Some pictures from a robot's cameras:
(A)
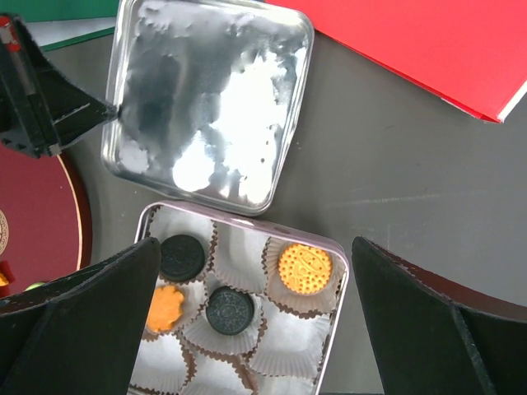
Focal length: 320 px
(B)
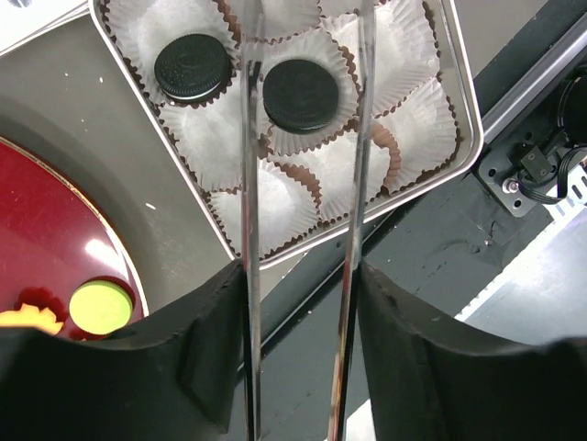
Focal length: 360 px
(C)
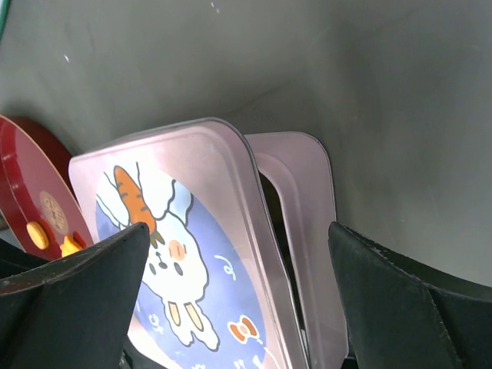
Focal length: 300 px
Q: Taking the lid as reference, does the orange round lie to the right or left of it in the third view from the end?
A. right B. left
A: A
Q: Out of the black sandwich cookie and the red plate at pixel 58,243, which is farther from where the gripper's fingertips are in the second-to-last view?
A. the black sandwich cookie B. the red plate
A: B
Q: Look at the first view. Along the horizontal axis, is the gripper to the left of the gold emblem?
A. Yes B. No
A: B
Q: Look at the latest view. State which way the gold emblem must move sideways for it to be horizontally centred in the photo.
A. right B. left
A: A
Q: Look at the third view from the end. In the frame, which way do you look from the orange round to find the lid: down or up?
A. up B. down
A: A
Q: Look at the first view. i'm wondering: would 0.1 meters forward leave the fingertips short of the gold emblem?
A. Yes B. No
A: A
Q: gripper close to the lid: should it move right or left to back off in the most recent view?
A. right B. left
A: A
